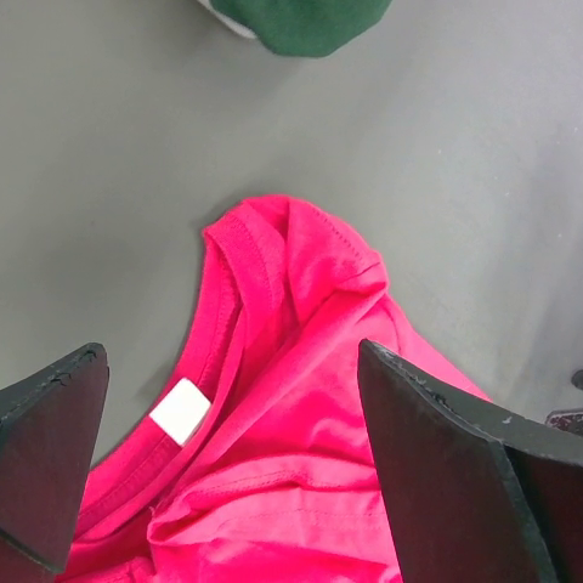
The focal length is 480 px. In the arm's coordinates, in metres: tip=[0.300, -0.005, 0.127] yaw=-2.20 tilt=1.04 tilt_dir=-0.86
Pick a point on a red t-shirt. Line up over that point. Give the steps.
Red t-shirt: at (267, 497)
Going straight down, the gripper lands at: (158, 353)
Gap right in the image ≈ 0.056 m
Gap up in the image ≈ -0.075 m
Image right, in the arm's axes = (cos(yaw), sin(yaw)) = (cos(-2.20), sin(-2.20)) = (-0.589, -0.808)
Image up, in the arm's axes = (-sin(yaw), cos(yaw)) = (0.808, -0.589)
Move = gap right * image right + gap up * image up = 0.056 * (-0.589, -0.808) + (-0.075) * (0.808, -0.589) = (-0.094, -0.001) m
New position = tip + move = (0.300, -0.005) + (-0.094, -0.001) = (0.206, -0.006) m
Length of the move = sqrt((-0.094)^2 + (-0.001)^2) = 0.094 m
Lined up before the move (within 0.02 m)? 0.094 >= 0.02, so no
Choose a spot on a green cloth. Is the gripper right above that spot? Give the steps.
Green cloth: at (292, 27)
Going straight down, the gripper lands at: (158, 353)
Gap right in the image ≈ 0.026 m
Gap up in the image ≈ 0.119 m
Image right, in the arm's axes = (cos(yaw), sin(yaw)) = (cos(-2.20), sin(-2.20)) = (-0.589, -0.808)
Image up, in the arm's axes = (-sin(yaw), cos(yaw)) = (0.808, -0.589)
Move = gap right * image right + gap up * image up = 0.026 * (-0.589, -0.808) + 0.119 * (0.808, -0.589) = (0.081, -0.091) m
New position = tip + move = (0.300, -0.005) + (0.081, -0.091) = (0.381, -0.096) m
Length of the move = sqrt(0.081^2 + (-0.091)^2) = 0.122 m
Lined up (within 0.02 m)? 0.122 >= 0.02, so no
